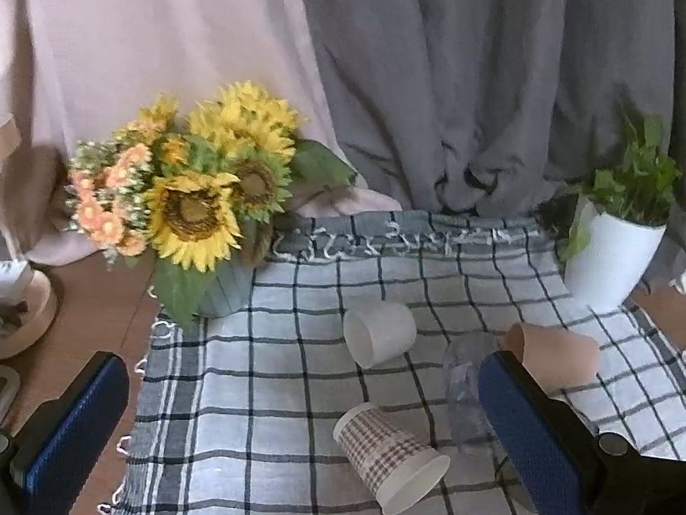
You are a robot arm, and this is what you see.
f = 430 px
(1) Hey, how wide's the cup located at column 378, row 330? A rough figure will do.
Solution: 83 millimeters.
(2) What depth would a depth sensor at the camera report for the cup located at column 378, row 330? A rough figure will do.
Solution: 438 millimeters.
